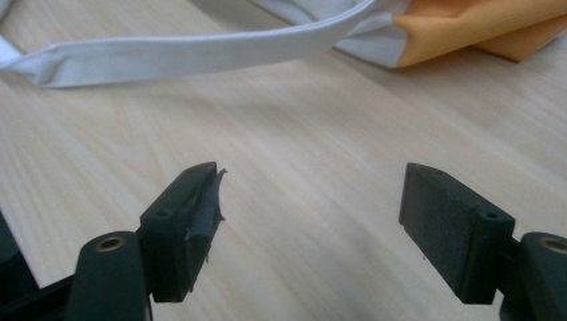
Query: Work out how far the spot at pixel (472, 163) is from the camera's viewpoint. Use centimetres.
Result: 14.9 cm.
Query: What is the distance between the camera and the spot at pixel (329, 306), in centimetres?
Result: 11.9 cm.
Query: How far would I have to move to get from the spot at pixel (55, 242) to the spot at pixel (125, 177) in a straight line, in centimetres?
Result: 4.0 cm.
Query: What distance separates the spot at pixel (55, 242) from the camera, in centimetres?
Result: 13.1 cm.
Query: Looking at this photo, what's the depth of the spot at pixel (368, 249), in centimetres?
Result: 13.0 cm.
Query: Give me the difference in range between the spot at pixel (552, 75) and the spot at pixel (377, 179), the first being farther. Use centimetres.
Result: 3.2 cm.
